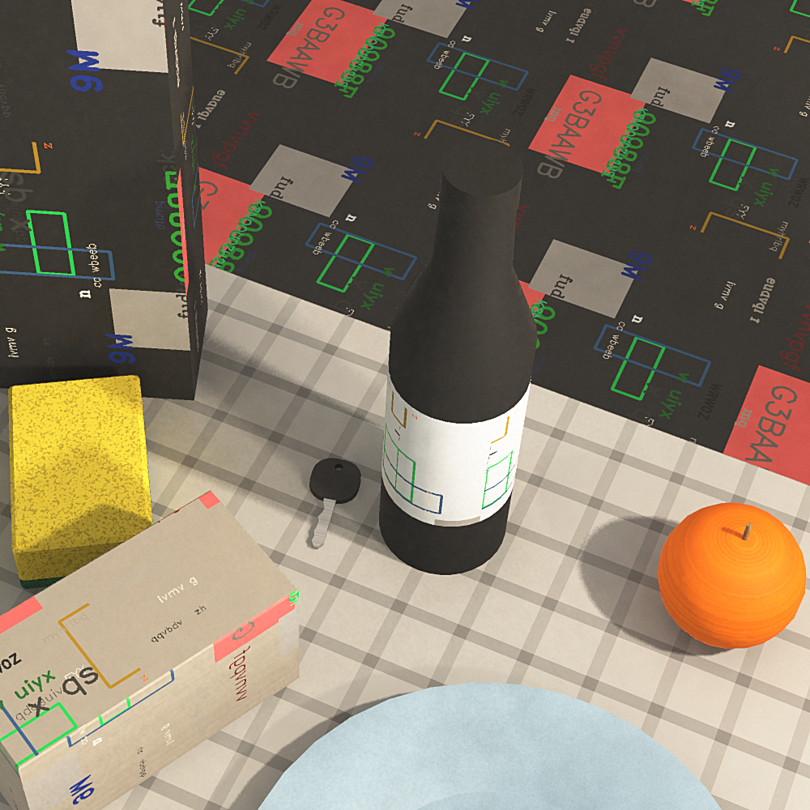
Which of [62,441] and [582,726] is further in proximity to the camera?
[62,441]

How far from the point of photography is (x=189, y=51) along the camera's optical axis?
75.0 centimetres

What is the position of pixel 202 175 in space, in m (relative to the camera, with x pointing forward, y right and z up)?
(1.799, -0.209, 0.237)

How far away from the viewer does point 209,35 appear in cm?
193.3

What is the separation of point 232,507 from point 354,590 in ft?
0.239

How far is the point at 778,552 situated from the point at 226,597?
0.780ft

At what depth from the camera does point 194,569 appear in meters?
0.711

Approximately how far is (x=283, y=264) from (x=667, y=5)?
23.46 inches

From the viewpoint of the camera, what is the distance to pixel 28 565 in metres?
0.771

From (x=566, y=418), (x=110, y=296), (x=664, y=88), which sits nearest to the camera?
(x=110, y=296)

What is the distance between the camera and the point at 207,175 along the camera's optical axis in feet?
5.904

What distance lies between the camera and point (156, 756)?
0.723 metres

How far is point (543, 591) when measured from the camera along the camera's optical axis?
2.618 ft

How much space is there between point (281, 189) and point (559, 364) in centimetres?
35.4

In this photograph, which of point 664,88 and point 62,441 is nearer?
point 62,441

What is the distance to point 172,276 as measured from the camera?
0.784m

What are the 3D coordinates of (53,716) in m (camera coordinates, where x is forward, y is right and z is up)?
(0.667, -0.134, -0.119)
